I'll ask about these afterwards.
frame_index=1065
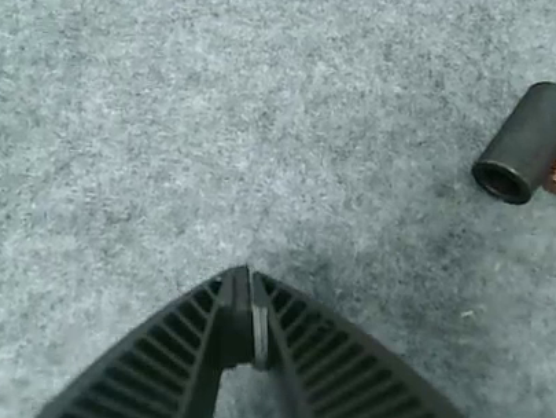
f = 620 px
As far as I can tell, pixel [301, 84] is 191mm from the camera.
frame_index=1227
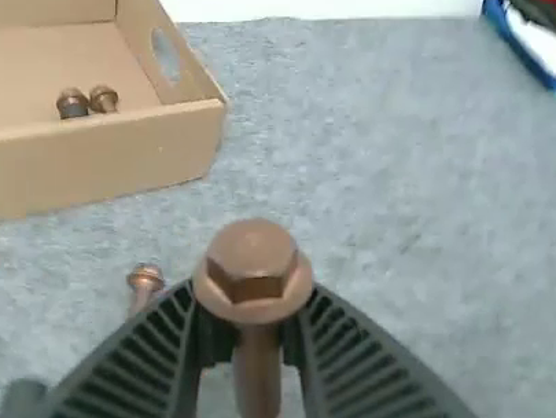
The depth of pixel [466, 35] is 654mm.
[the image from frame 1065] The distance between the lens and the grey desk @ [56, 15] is 194mm.
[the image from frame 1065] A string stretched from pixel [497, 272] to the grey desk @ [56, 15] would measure 154mm.
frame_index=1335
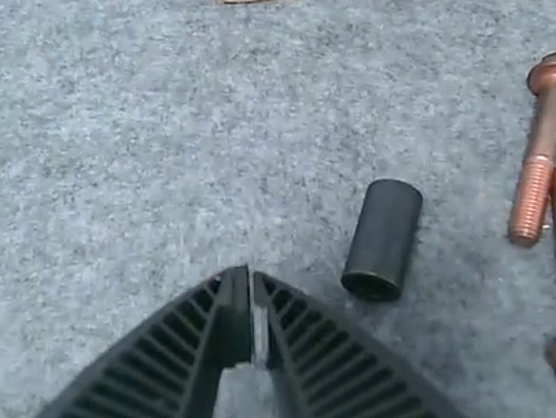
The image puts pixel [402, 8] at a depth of 252mm.
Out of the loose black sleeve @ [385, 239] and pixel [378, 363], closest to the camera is pixel [378, 363].
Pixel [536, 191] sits 198mm from the camera.
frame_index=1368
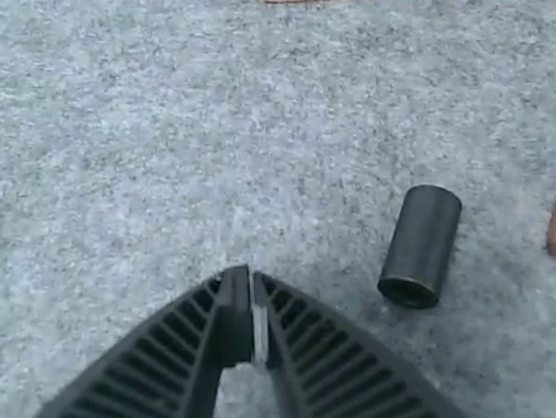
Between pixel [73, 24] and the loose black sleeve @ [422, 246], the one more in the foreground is the loose black sleeve @ [422, 246].
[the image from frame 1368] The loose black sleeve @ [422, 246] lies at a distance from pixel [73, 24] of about 164mm.
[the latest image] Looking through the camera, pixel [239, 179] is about 210mm away.
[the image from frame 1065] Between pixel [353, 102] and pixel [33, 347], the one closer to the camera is pixel [33, 347].
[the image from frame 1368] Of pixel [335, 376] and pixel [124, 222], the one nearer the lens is pixel [335, 376].
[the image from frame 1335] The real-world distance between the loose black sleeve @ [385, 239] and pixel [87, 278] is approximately 91mm.
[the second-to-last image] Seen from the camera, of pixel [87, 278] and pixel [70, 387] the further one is pixel [87, 278].
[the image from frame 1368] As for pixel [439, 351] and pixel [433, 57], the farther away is pixel [433, 57].
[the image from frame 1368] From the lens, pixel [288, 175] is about 211mm away.
